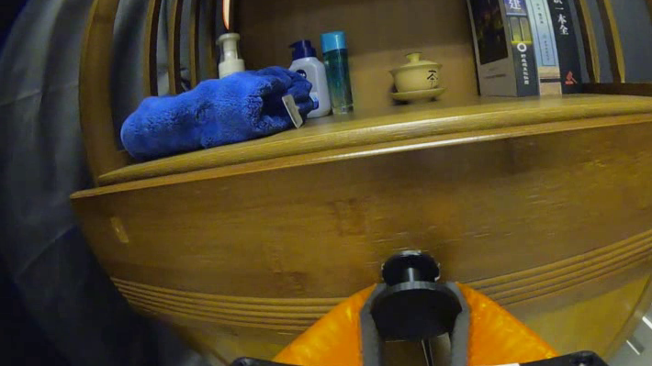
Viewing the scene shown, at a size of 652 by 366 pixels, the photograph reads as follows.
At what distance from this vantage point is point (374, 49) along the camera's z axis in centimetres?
44.6

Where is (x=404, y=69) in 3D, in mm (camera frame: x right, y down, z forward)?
(99, -178, 371)

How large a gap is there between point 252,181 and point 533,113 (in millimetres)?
167

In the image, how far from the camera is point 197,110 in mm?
211

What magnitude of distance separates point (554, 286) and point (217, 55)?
524 millimetres

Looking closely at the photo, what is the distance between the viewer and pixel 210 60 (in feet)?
1.330

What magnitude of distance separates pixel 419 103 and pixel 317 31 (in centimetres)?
23.6

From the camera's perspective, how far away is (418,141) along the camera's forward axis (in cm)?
14.9

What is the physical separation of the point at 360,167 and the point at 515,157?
0.083m

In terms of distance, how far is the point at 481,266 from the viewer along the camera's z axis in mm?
151

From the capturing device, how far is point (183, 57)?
34.2 cm

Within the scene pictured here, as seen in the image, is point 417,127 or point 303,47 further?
point 303,47

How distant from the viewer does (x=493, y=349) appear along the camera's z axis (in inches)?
3.07

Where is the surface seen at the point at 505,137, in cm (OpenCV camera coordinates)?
(9.3, -2.8, 13.6)

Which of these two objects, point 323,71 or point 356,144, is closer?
point 356,144

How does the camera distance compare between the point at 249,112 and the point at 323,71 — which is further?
the point at 323,71

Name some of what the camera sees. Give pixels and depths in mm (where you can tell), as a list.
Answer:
- folded blue towel [218, 111]: 207 mm
- small lidded ceramic cup [417, 77]: 370 mm
- white pump bottle [230, 53]: 413 mm
- countertop [408, 120]
- teal bottle [338, 71]: 398 mm

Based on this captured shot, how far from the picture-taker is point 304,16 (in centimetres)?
44.8
